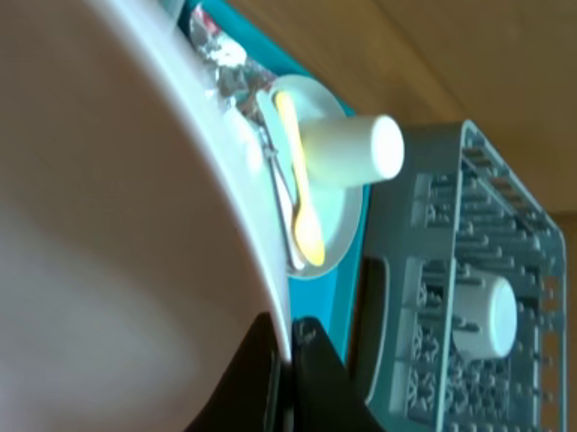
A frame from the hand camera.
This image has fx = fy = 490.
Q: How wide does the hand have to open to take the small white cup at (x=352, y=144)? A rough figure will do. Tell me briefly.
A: Roughly 0.06 m.
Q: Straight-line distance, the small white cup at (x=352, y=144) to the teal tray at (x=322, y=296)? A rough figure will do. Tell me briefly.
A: Around 0.16 m, point to point.
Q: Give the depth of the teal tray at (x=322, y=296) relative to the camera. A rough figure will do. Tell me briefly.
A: Approximately 0.49 m.
